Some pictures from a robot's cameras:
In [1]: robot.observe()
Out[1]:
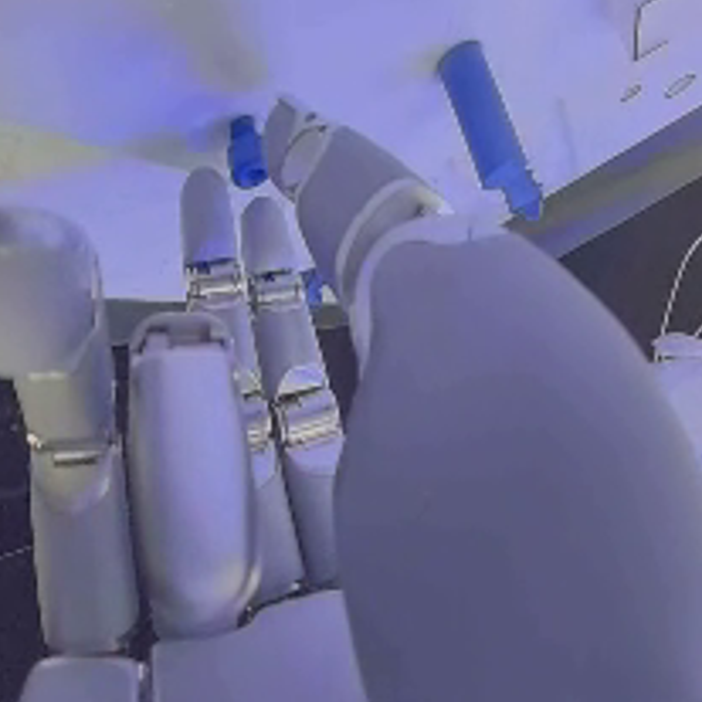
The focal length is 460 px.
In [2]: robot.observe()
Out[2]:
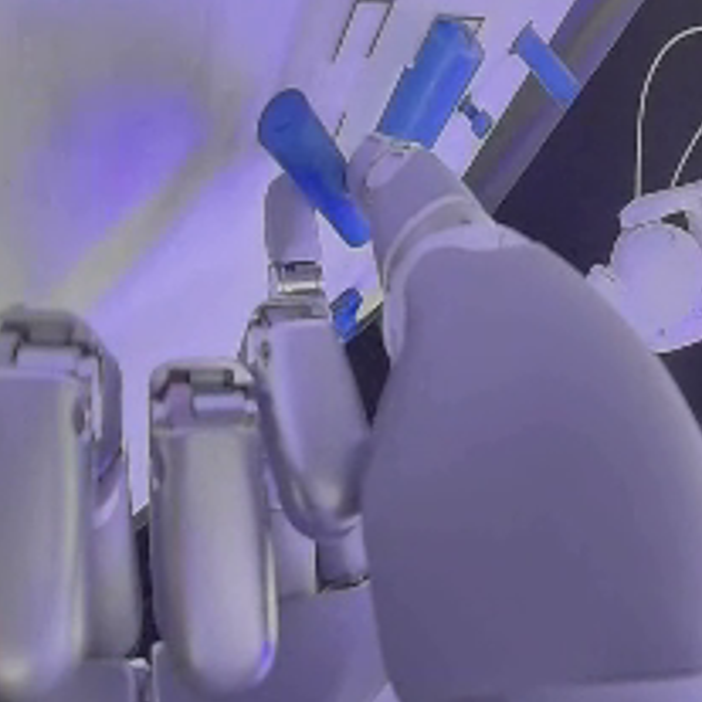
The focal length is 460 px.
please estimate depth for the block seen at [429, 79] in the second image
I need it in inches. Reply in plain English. Approximately 5.8 inches.
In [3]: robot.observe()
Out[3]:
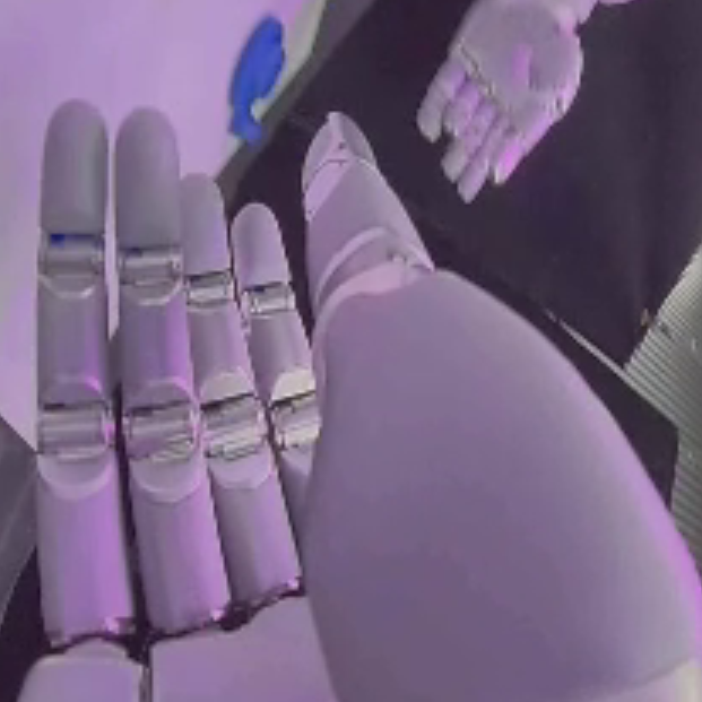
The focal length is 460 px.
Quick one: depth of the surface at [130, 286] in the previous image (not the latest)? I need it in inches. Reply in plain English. Roughly 5.7 inches from the viewpoint.
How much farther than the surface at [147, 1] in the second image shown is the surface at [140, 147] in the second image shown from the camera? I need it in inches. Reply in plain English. The surface at [140, 147] in the second image shown sits 1.1 inches further back.
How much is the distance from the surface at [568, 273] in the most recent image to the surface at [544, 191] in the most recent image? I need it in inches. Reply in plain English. I get 8.2 inches.
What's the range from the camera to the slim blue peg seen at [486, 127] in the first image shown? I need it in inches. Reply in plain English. Roughly 5.1 inches.
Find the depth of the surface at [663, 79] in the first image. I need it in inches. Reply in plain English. I'd say 8.4 inches.
